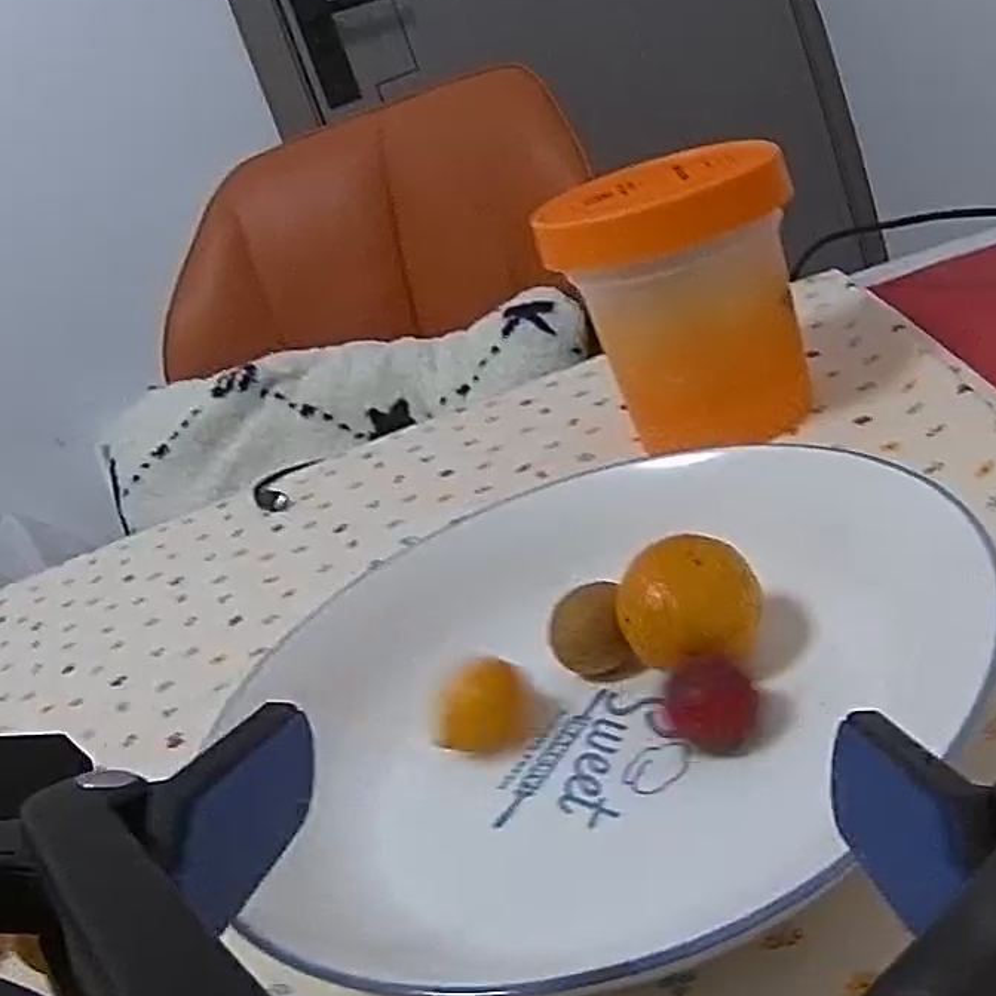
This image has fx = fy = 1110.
Operator: With focus locked on the red berry, does the orange-lidded jar sit in front of the focus or behind the focus?
(A) in front of the focus
(B) behind the focus
Robot: B
Operator: If the robot was trying to centre the white plate at (877,546), did its aim overshoot to the left?
(A) yes
(B) no
Robot: A
Operator: Would it be wrong to deny that the red berry is to the right of the small yellow fruit at (484,705), from the camera's perspective?
(A) yes
(B) no
Robot: A
Operator: If the photo were rotated a quarter turn counterclockwise, would the red berry end up nearer the top or bottom?
(A) top
(B) bottom
Robot: A
Operator: Listing the small yellow fruit at (484,705) and the orange-lidded jar by position from left to right, someone accidentally reversed the order. Which ended up last, the small yellow fruit at (484,705) or the orange-lidded jar?
(A) the small yellow fruit
(B) the orange-lidded jar
Robot: A
Operator: Would lifting the orange-lidded jar straight up in the picture leave it on the right side of the image?
(A) no
(B) yes
Robot: B
